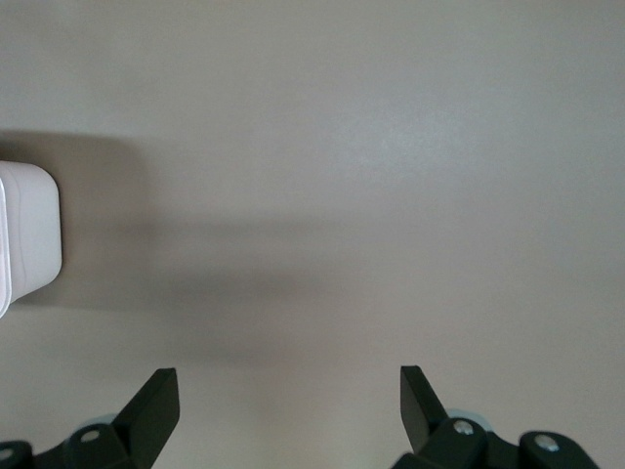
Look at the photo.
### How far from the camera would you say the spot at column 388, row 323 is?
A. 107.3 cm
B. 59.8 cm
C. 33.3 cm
B

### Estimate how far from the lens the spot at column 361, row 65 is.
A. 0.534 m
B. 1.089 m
A

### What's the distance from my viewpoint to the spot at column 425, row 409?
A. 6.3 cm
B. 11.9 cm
B

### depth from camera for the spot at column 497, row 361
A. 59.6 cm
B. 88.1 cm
A

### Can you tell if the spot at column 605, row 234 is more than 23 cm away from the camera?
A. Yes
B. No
A

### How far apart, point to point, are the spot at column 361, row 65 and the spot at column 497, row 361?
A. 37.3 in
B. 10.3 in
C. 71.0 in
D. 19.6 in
D

